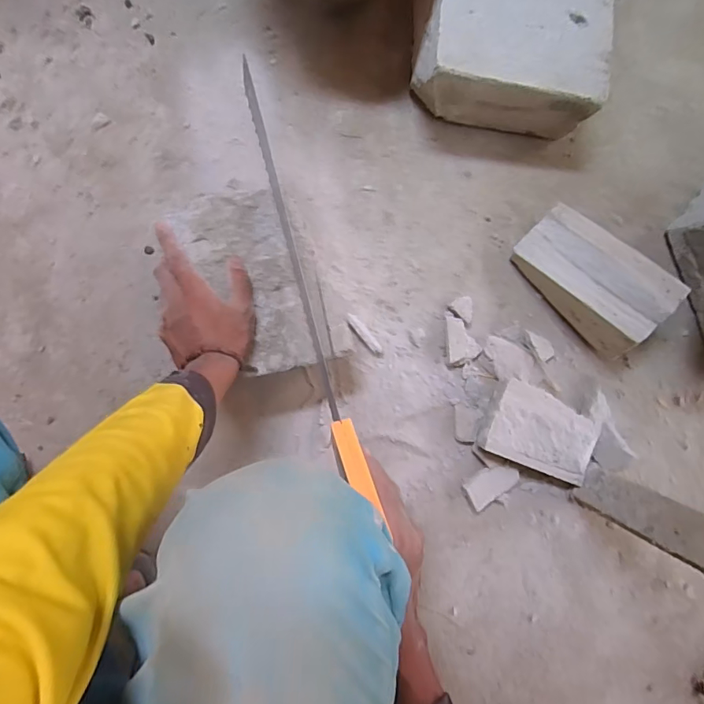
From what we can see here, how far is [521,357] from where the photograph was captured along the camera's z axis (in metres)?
0.607

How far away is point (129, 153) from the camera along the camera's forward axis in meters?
0.570

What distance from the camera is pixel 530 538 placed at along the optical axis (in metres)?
0.644

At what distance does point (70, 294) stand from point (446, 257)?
1.613 feet

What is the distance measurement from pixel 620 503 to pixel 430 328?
1.053 ft

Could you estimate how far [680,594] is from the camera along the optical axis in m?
0.674

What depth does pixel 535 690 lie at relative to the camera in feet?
2.111

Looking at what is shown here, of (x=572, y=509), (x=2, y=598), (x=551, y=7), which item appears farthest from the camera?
(x=572, y=509)

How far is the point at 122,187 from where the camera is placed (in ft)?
1.867

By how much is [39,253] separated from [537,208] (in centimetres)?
65.3

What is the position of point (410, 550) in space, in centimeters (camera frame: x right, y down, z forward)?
(5.0, 16.9, 38.5)

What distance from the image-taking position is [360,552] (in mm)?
230

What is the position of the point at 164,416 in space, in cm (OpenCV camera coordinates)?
(-13.8, 4.7, 33.5)

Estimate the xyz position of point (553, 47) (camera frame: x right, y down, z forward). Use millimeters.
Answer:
(246, -370, 551)

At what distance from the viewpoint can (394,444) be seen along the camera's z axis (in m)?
0.611

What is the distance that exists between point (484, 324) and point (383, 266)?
16.1 cm

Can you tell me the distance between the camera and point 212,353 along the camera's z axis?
43.8cm

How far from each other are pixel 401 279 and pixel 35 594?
0.512 m

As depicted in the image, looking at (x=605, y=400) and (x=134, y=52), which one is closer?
(x=134, y=52)

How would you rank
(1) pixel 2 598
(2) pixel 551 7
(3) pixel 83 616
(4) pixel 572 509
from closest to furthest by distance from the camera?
(1) pixel 2 598 < (3) pixel 83 616 < (2) pixel 551 7 < (4) pixel 572 509

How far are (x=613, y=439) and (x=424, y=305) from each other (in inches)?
12.53

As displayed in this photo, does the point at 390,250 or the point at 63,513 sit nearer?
the point at 63,513
